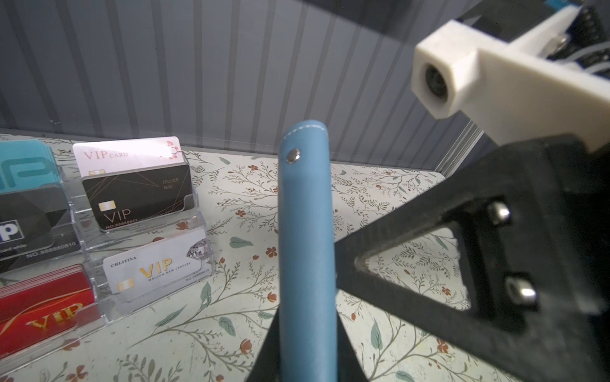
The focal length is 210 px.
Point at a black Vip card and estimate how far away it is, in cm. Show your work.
Location: (128, 198)
Opposite edges: (135, 171), (142, 220)
Apparent size = sqrt((142 - 135)**2 + (220 - 171)**2) = 49 px
True size ~ 4.9 cm
Distance = focal length * true size / apparent size = 210 * 4.9 / 49 = 21.0 cm
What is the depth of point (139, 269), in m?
0.20
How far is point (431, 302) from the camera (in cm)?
7.6
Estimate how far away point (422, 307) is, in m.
0.08
